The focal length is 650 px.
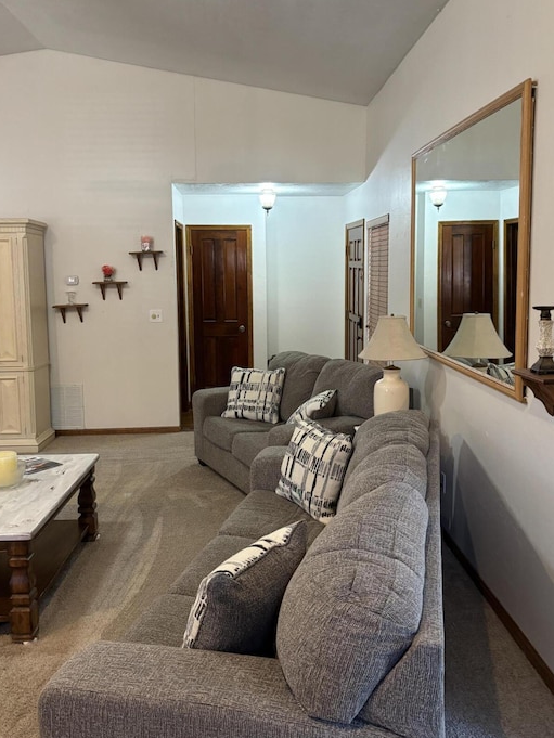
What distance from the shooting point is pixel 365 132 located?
18.6 feet

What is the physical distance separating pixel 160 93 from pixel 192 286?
2.26 m

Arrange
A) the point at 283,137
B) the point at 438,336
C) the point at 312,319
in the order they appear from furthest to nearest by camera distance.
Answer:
the point at 312,319 → the point at 283,137 → the point at 438,336

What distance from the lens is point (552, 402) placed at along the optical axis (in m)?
2.13

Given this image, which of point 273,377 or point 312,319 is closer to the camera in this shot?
point 273,377

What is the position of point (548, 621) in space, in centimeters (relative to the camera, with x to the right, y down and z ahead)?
(96, 89, 231)

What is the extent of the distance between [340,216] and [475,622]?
17.9 feet

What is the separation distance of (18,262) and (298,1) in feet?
9.96

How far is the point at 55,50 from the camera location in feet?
18.1

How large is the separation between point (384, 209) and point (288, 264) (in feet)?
8.21

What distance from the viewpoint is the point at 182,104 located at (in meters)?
5.59

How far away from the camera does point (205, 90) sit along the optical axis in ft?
18.3

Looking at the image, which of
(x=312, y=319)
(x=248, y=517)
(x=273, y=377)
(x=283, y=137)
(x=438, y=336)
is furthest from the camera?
(x=312, y=319)

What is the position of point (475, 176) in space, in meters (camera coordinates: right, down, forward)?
(0.92, -0.89, 2.96)

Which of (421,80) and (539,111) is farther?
(421,80)

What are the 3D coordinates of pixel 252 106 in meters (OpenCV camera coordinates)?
(-0.22, -2.30, 5.60)

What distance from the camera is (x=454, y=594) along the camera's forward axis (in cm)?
297

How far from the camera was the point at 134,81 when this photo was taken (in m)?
5.57

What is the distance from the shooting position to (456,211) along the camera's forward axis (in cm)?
324

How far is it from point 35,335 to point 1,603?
123 inches

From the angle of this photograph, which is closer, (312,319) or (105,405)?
(105,405)

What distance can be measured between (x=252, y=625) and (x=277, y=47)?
160 inches

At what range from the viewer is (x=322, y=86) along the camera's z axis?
5216 mm
